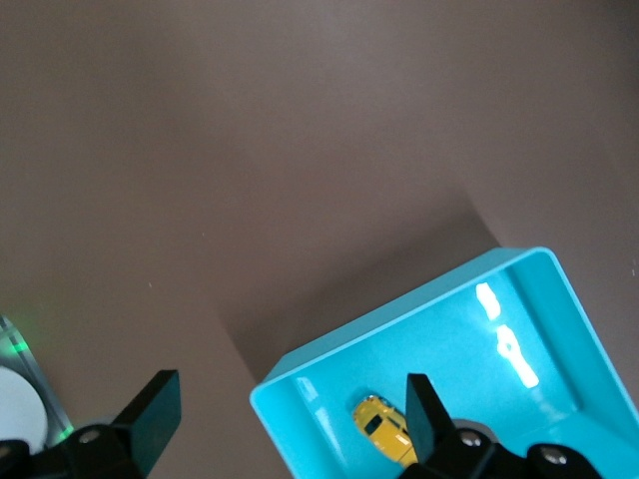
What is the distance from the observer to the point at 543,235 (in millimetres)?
438

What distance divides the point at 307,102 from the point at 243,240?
182mm

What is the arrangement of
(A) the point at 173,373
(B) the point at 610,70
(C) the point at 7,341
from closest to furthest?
(A) the point at 173,373 < (B) the point at 610,70 < (C) the point at 7,341

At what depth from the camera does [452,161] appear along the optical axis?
0.440m

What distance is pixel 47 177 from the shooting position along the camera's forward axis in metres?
0.491

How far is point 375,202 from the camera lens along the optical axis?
1.487 feet

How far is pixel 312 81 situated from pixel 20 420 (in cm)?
55.6

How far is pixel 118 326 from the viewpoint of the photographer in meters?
0.501

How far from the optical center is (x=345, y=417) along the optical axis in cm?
48.1

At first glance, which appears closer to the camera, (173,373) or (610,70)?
(173,373)

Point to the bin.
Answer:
(329, 339)

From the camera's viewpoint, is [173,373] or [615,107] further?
[615,107]

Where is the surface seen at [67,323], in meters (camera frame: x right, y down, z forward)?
(-0.338, 0.110, 0.508)

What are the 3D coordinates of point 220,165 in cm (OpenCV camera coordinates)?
(-12.3, -9.2, 46.7)

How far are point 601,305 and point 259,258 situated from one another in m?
0.403

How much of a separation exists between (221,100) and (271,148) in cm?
8.3

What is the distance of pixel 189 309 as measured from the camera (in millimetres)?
489

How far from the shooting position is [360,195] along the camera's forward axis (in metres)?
0.454
